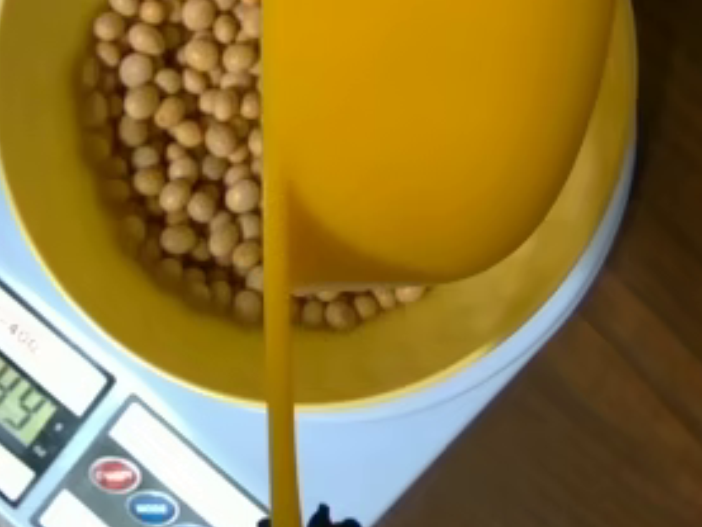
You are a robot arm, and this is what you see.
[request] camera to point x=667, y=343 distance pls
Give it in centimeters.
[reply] Around 23.6 centimeters.
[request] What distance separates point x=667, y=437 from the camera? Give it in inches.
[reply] Around 9.4 inches.
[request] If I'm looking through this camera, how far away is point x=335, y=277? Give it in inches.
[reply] Around 4.0 inches.
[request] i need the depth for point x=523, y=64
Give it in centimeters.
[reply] Around 9.9 centimeters.
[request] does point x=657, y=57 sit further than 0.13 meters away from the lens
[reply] Yes.
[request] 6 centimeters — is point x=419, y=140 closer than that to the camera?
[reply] No.
